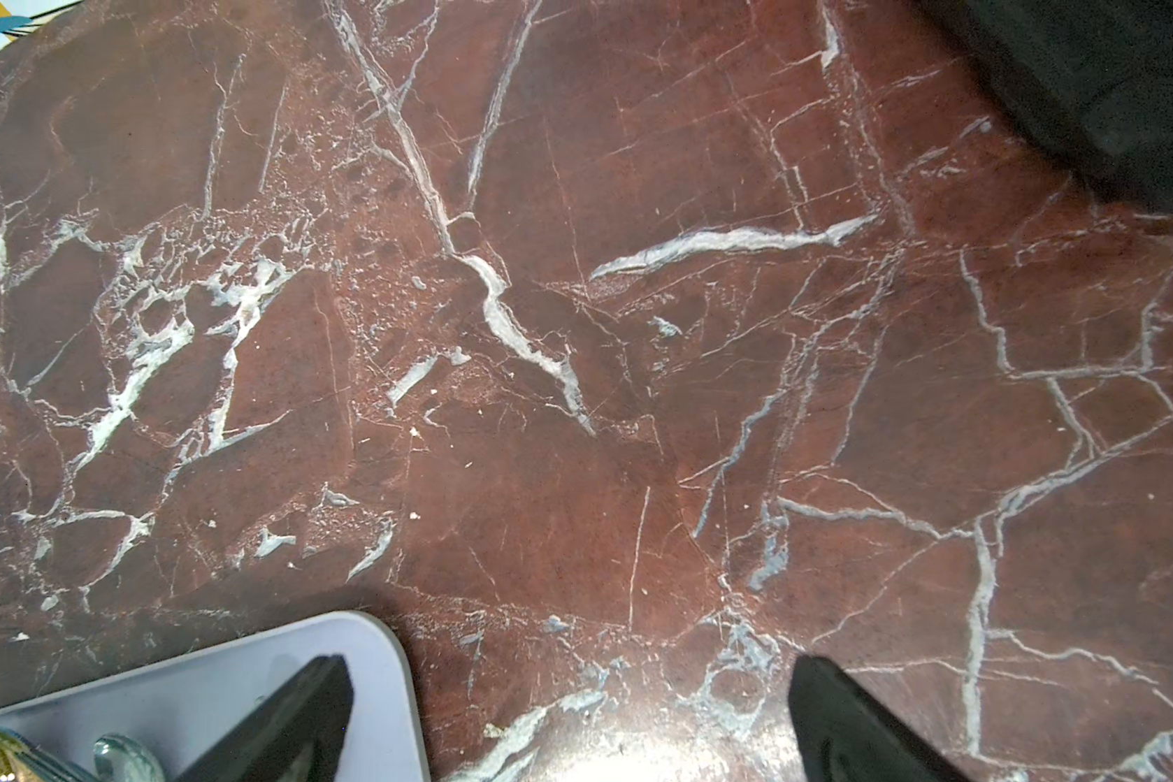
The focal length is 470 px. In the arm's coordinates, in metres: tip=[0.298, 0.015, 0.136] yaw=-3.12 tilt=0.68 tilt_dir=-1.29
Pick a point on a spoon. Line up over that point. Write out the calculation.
Spoon: at (131, 776)
Where the gripper would land: (623, 586)
Offset right in the image ≈ -0.251 m
Offset up in the image ≈ -0.094 m
Image right, in the arm's axes = (cos(yaw), sin(yaw)) = (cos(-3.12), sin(-3.12)) = (-1.000, -0.022)
Image up, in the arm's axes = (-sin(yaw), cos(yaw)) = (0.022, -1.000)
Move = offset right × image right + offset up × image up = -0.251 × (-1.000, -0.022) + (-0.094) × (0.022, -1.000) = (0.249, 0.100) m
Target = tip + move = (0.298, 0.015) + (0.249, 0.100) = (0.547, 0.115) m
Distance to move = √(0.249² + 0.100²) = 0.268 m
Lined up to begin with (within 0.02 m)? 0.268 ≥ 0.02, so no
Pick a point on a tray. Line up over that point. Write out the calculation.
Tray: at (173, 703)
Where the gripper would land: (623, 586)
Offset right in the image ≈ -0.241 m
Offset up in the image ≈ -0.064 m
Image right, in the arm's axes = (cos(yaw), sin(yaw)) = (cos(-3.12), sin(-3.12)) = (-1.000, -0.022)
Image up, in the arm's axes = (-sin(yaw), cos(yaw)) = (0.022, -1.000)
Move = offset right × image right + offset up × image up = -0.241 × (-1.000, -0.022) + (-0.064) × (0.022, -1.000) = (0.240, 0.069) m
Target = tip + move = (0.298, 0.015) + (0.240, 0.069) = (0.538, 0.084) m
Distance to move = √(0.240² + 0.069²) = 0.250 m
Lined up to begin with (within 0.02 m)? 0.250 ≥ 0.02, so no
